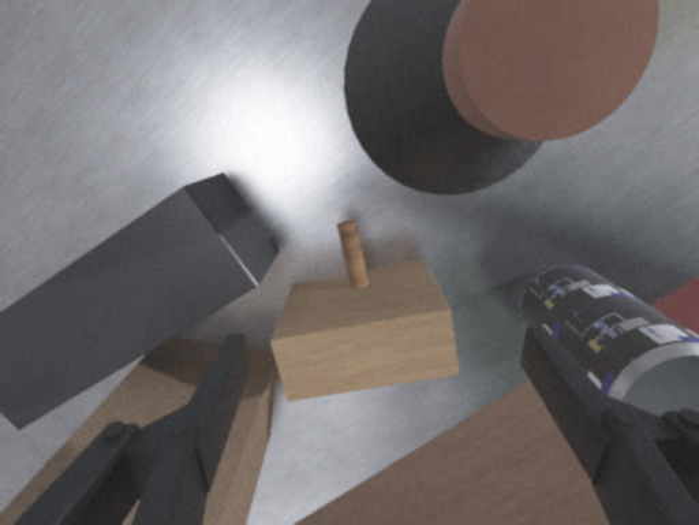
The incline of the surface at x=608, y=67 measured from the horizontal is 0 degrees.
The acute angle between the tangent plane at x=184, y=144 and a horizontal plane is 0 degrees.
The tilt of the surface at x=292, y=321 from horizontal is 90 degrees.
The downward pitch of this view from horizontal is 71 degrees.
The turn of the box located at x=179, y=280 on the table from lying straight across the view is 32 degrees.
